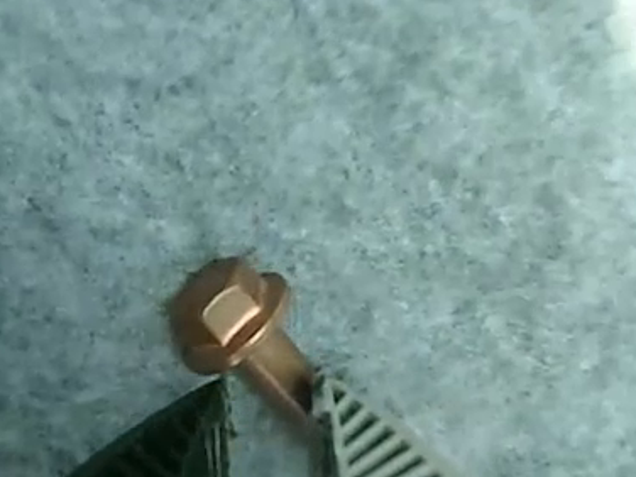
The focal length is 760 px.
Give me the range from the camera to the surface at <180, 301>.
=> around 12.4 centimeters
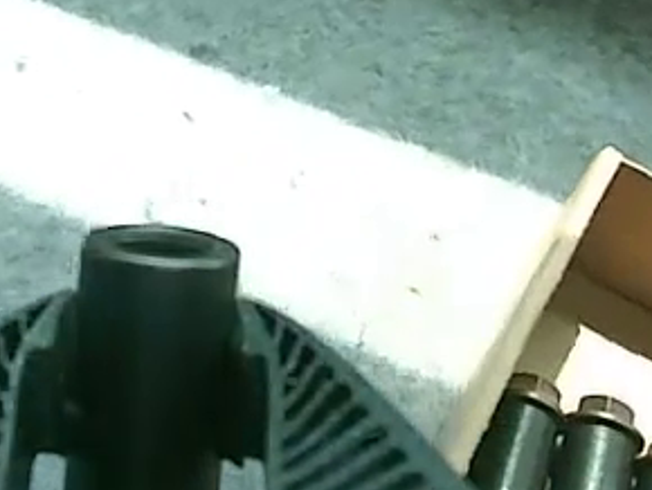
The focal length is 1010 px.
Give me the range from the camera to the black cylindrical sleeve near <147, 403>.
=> around 12.0 centimeters
